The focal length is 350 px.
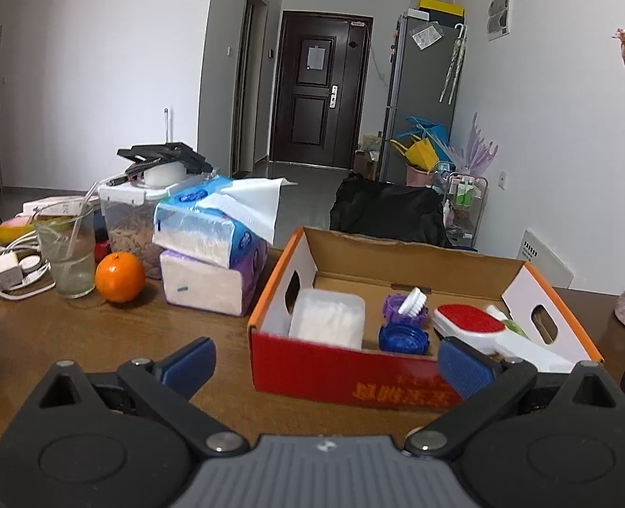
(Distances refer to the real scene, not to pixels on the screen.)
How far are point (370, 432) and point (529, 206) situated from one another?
1456 mm

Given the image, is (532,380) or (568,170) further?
(568,170)

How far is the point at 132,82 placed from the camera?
2.290 m

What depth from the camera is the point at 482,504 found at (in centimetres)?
4.0

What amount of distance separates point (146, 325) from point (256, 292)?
0.476ft

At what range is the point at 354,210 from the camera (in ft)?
4.761

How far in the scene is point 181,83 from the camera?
2292 millimetres

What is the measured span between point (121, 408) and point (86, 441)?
1.43 inches

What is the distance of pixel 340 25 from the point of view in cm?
382.3

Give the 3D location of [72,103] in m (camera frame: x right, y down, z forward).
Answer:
(-2.179, -1.340, 2.384)

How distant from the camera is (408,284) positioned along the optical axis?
47.4 centimetres

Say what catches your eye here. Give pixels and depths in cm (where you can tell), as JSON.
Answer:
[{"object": "blue lid", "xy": [402, 339], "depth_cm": 34.1}, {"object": "open cardboard box", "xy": [395, 380], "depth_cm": 26.0}, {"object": "lidded food container", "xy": [128, 213], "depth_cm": 39.7}, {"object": "red-and-white lint brush", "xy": [479, 328], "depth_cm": 29.3}, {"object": "box stand stacked tissue packs", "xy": [213, 250], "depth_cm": 35.1}, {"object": "glass", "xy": [66, 253]}]

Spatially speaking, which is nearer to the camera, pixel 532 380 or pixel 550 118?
pixel 532 380

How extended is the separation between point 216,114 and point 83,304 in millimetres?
2783

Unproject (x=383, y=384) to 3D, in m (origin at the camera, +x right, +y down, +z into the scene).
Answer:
(0.056, 0.105, 0.264)

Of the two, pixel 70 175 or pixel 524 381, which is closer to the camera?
pixel 524 381

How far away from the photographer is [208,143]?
8.944ft

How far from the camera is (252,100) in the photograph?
12.018 feet
